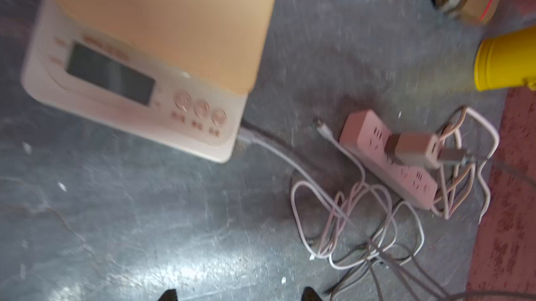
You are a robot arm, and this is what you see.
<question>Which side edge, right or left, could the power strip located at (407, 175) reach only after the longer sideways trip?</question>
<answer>left</answer>
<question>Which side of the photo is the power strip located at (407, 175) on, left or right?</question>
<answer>right</answer>
